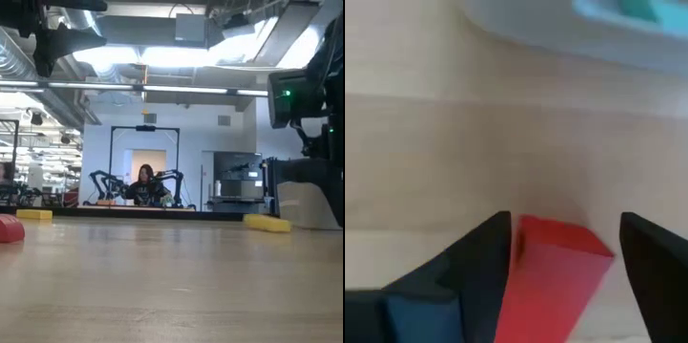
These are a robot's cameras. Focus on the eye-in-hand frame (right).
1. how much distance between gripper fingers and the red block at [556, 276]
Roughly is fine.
The fingertips are 2 cm from the red block at [556, 276].
